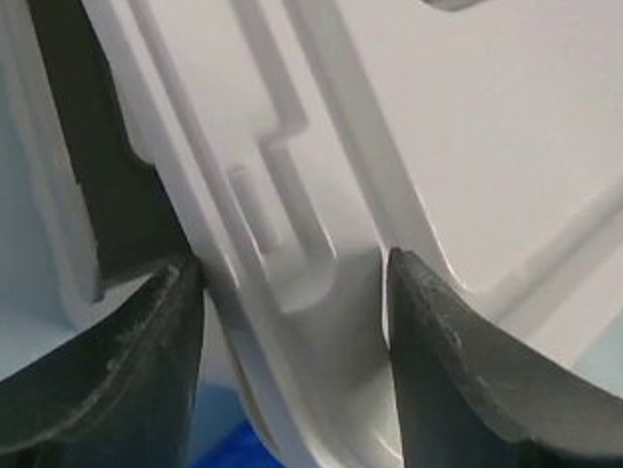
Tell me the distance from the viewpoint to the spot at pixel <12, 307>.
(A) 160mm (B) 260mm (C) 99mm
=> B
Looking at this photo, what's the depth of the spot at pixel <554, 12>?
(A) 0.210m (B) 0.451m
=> A
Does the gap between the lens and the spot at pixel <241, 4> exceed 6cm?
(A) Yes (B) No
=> A
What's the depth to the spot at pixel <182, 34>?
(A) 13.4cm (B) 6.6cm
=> A
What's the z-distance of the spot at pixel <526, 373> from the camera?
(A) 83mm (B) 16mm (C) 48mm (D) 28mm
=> A
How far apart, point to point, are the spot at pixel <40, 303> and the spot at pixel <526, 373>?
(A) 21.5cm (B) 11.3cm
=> A
